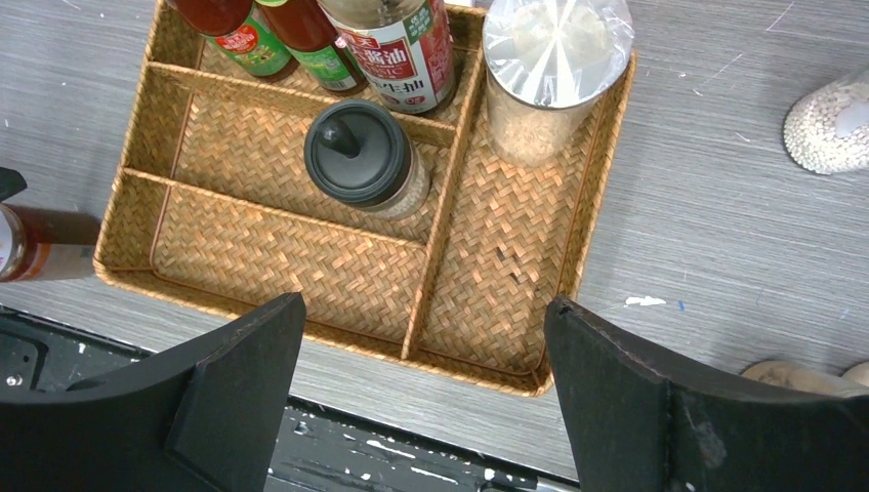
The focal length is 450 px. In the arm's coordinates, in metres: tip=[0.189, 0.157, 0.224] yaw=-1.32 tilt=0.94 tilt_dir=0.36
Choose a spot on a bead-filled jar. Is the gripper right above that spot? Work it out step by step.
Bead-filled jar: pixel (366, 168)
Where the gripper would land: (462, 289)
Error right in the picture ~ -0.048 m
Error up in the picture ~ 0.072 m
Picture right, in the arm's axes = (cos(yaw), sin(yaw)) = (cos(-1.32), sin(-1.32)) = (0.248, -0.969)
Picture up, in the arm's axes = (-sin(yaw), cos(yaw)) = (0.969, 0.248)
Move = error right * picture right + error up * picture up = -0.048 * (0.248, -0.969) + 0.072 * (0.969, 0.248) = (0.058, 0.064) m
Goal = tip + move = (0.189, 0.157) + (0.058, 0.064) = (0.247, 0.221) m
Distance to move = sqrt(0.058**2 + 0.064**2) = 0.086 m
Lined up (within 0.02 m)? 0.086 >= 0.02, so no
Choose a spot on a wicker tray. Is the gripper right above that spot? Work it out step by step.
Wicker tray: pixel (263, 224)
Where the gripper would land: (462, 289)
Error right in the picture ~ -0.171 m
Error up in the picture ~ 0.054 m
Picture right, in the arm's axes = (cos(yaw), sin(yaw)) = (cos(-1.32), sin(-1.32)) = (0.248, -0.969)
Picture up, in the arm's axes = (-sin(yaw), cos(yaw)) = (0.969, 0.248)
Move = error right * picture right + error up * picture up = -0.171 * (0.248, -0.969) + 0.054 * (0.969, 0.248) = (0.010, 0.179) m
Goal = tip + move = (0.189, 0.157) + (0.010, 0.179) = (0.199, 0.336) m
Distance to move = sqrt(0.010**2 + 0.179**2) = 0.179 m
Lined up (within 0.02 m)? 0.179 >= 0.02, so no
